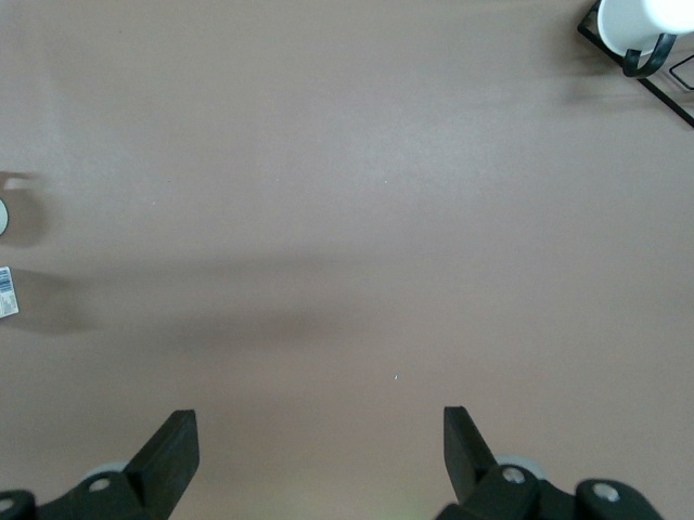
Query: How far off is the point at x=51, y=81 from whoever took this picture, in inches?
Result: approximately 22.9in
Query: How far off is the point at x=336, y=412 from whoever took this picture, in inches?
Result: approximately 25.8in
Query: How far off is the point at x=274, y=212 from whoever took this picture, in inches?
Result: approximately 23.9in
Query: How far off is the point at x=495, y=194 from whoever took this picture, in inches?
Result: approximately 23.4in
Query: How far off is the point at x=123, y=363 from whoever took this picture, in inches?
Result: approximately 25.6in
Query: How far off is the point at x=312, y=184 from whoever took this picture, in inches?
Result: approximately 23.5in
